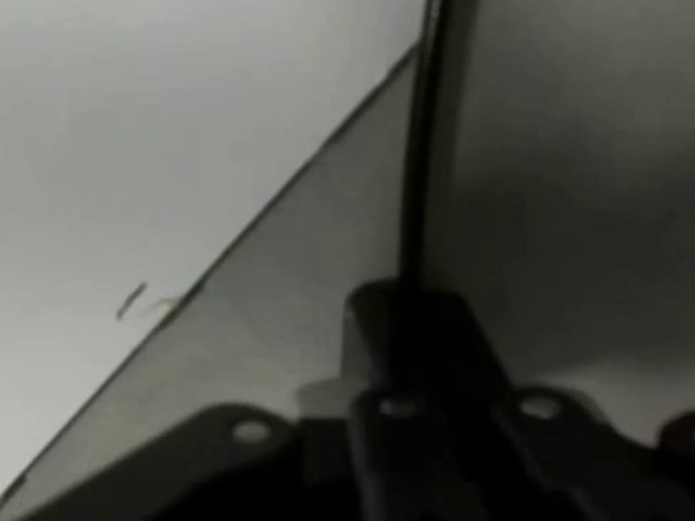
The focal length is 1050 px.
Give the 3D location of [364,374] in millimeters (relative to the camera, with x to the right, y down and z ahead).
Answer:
(2, 16, 149)

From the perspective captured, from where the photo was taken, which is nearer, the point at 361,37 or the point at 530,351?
the point at 361,37

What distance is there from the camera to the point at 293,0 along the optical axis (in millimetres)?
155

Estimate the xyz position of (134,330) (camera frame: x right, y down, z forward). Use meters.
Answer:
(-0.037, 0.012, 0.176)

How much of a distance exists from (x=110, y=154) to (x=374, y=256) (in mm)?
47

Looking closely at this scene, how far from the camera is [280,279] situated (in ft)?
0.58

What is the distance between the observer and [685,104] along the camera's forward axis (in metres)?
0.17

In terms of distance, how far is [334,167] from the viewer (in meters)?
0.17

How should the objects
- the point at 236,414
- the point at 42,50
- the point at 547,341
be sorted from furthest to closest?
the point at 547,341, the point at 42,50, the point at 236,414

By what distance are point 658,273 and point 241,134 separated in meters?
0.07

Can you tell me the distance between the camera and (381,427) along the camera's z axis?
12.4 centimetres

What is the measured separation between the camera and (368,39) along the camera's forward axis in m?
0.16

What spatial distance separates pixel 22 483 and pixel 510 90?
0.366 feet

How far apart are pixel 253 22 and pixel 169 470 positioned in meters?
0.07

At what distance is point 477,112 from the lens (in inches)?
6.63

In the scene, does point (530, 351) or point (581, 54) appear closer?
point (581, 54)

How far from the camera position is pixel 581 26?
16.5 cm
